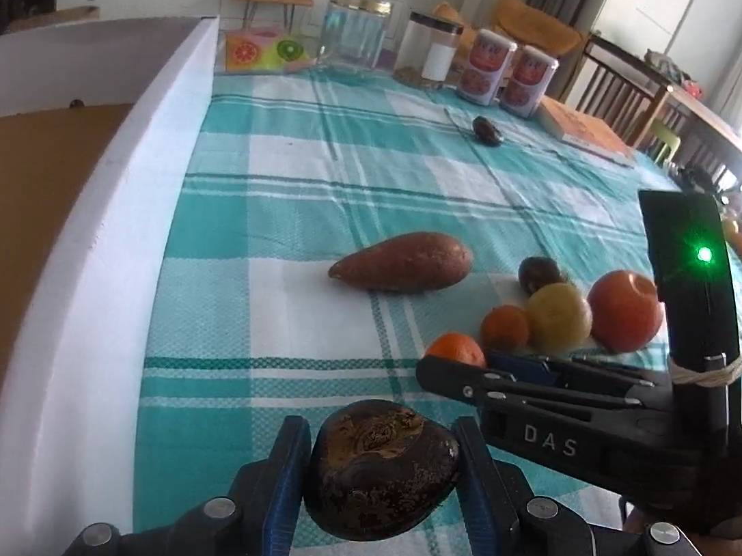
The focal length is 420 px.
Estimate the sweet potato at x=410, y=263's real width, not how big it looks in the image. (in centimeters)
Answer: Approx. 3.5 centimeters
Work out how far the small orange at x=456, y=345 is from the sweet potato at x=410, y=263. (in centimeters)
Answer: Approx. 6.0 centimeters
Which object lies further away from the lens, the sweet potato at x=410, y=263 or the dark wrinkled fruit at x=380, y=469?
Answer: The sweet potato
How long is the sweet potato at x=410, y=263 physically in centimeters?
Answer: Approx. 8.9 centimeters
